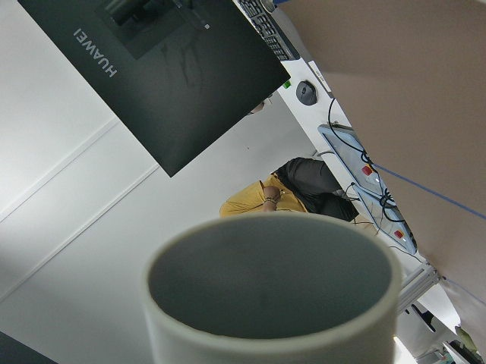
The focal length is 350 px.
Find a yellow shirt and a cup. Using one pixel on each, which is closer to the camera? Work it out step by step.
Yellow shirt: at (248, 200), depth ≈ 215.0 cm
Cup: at (259, 287), depth ≈ 15.4 cm
Comparison: 15.4 < 215.0
Closer to the camera: cup
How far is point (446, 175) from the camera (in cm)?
55.0
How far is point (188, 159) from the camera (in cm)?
68.3
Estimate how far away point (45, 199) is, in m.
2.439
